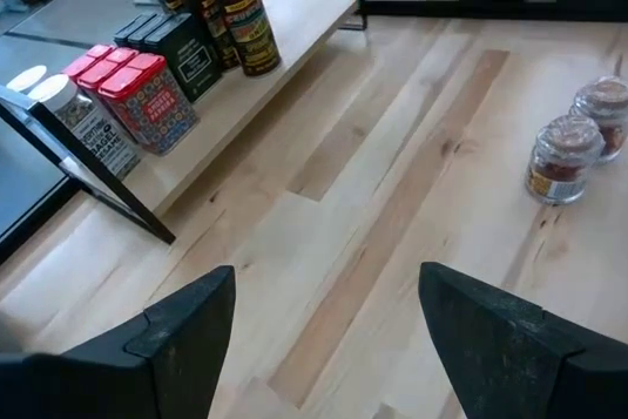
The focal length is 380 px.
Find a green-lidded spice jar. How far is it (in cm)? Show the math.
Pixel: (244, 25)
Endpoints: (234, 40), (270, 27)
Apparent size = √((270 - 234)² + (40 - 27)²) = 38 px
True size ≈ 4.3 cm
Depth = focal length · true size / apparent size = 380 · 4.3 / 38 = 43.0 cm
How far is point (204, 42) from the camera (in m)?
0.437
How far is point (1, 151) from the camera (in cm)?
259.5
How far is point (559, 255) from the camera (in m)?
0.271
